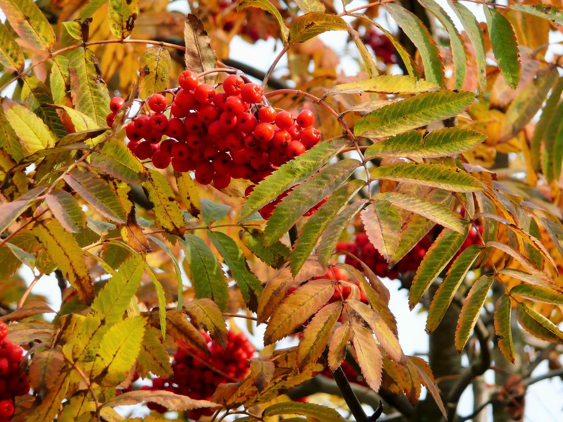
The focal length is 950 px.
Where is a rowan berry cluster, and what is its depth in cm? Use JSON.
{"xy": [216, 131], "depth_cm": 38.2}
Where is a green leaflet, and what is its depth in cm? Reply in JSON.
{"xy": [412, 113], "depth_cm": 36.7}
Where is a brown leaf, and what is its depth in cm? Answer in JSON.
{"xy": [199, 49], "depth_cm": 41.8}
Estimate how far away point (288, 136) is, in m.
0.382
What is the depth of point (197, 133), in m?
0.392
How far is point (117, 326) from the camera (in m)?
0.339
